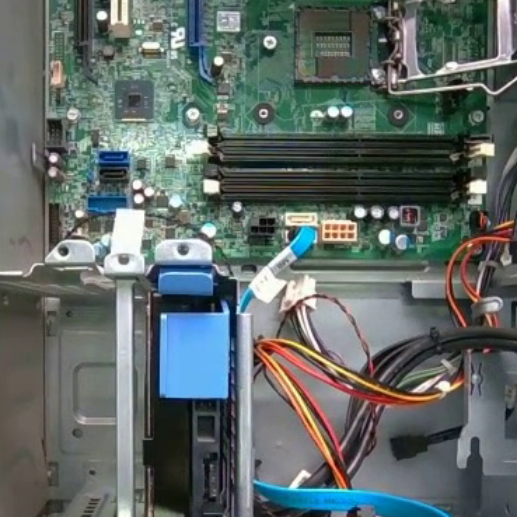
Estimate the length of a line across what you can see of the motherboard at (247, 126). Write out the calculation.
Physical span ≈ 24.2 cm
Opposite edges: (46, 126), (485, 126)
Span in pixels = 485 − 46 = 439 px
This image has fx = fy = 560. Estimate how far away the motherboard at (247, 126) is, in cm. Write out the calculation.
Depth = focal length × physical span / span in pixels = 560 × 24.2 / 439 = 30.9 cm
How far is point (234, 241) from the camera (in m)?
0.307
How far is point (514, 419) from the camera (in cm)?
26.8
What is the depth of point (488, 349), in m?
0.256
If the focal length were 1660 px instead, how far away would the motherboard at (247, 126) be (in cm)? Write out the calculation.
Depth = focal length × physical span / span in pixels = 1660 × 24.2 / 439 = 91.5 cm
